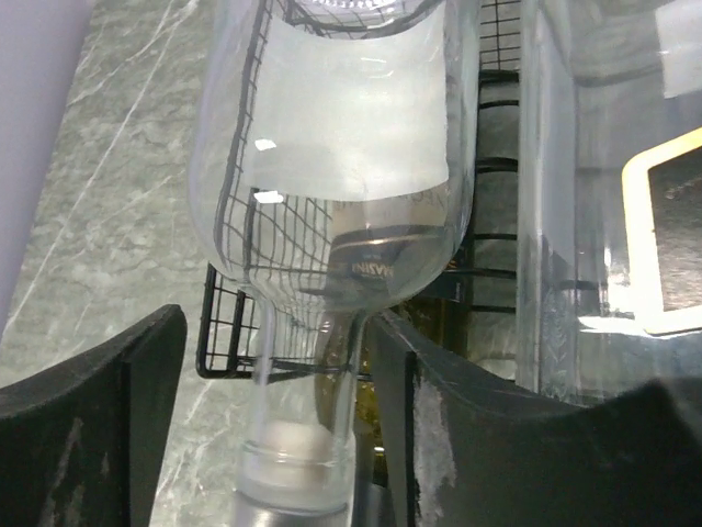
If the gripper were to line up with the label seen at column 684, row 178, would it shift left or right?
From what I can see, right.
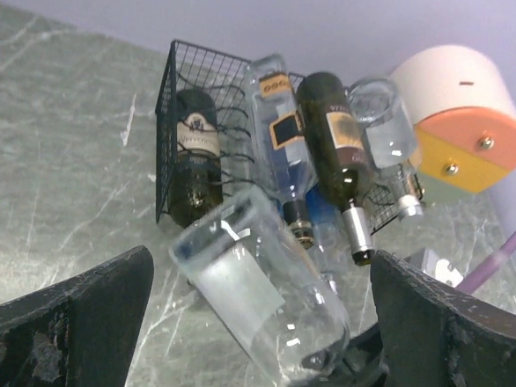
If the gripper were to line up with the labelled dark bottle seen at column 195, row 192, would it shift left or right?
From what I can see, left.
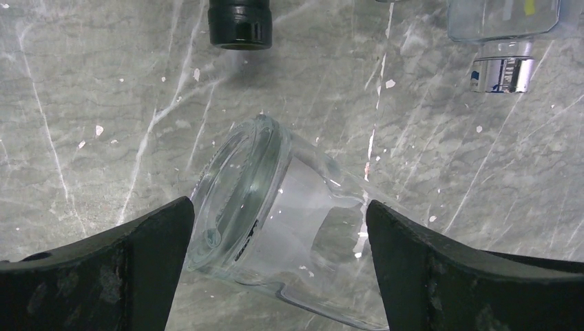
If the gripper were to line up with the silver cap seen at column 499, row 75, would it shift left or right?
From what I can see, right.
